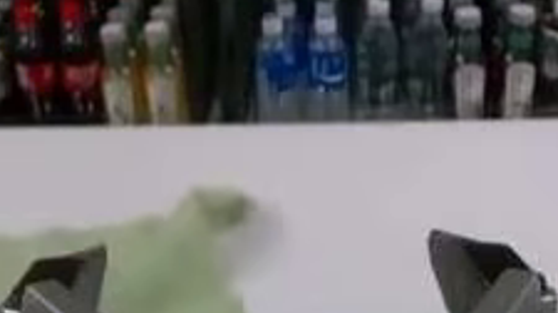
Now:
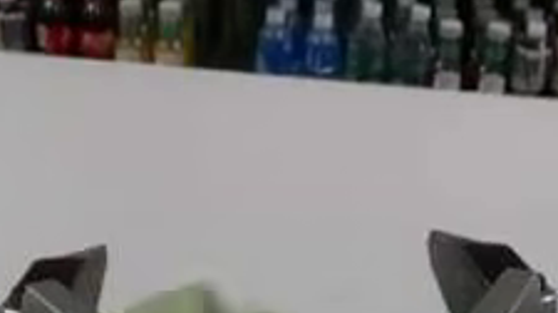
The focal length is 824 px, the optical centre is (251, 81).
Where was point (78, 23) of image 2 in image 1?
[59, 57]
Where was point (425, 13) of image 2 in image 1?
[437, 3]
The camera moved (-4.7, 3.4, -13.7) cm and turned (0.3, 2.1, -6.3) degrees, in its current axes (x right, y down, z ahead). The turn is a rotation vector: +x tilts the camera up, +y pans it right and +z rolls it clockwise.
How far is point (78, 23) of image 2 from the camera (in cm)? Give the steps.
Same point in image 1: (59, 57)
Lens distortion: small
With the camera's turn undone = (59, 57) rotated by (-0.3, -2.1, 6.3) degrees = (31, 38)
Disparity in x = 31 - 78 = -47 px
Pixels from centre = 31 - 251 = -220 px
Depth = (focal length · move right - pixels from centre · move ahead) / disparity = (824 · (-4.7) - (-220) · (-13.7)) / (-47) = (-3872.8 - 3014) / (-47) = -6886.8 / (-47) = 146.5 cm
